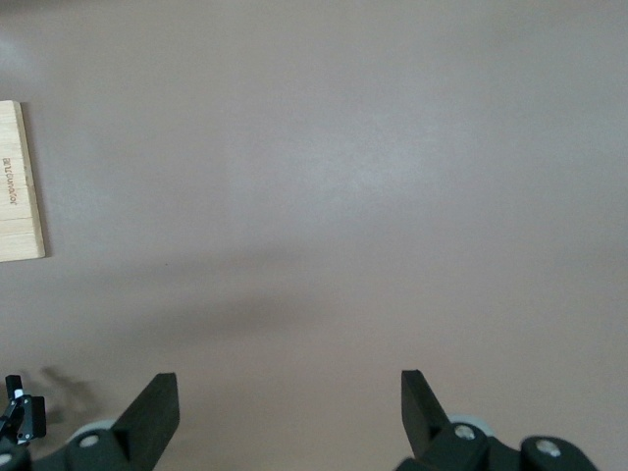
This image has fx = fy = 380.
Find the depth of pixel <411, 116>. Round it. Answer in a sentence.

Measured from the camera, pixel <411, 116> is 59 centimetres away.

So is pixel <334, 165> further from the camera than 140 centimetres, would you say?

no

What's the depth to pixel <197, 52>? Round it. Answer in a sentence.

The camera sees pixel <197, 52> at a depth of 57 centimetres.

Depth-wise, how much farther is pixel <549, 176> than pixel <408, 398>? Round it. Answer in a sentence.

Relative to pixel <408, 398>, pixel <549, 176> is further back by 46 centimetres.

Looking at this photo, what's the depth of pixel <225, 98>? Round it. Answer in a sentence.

From the lens, pixel <225, 98> is about 58 centimetres away.

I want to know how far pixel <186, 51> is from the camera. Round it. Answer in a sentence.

In this image, the depth of pixel <186, 51> is roughly 57 centimetres.

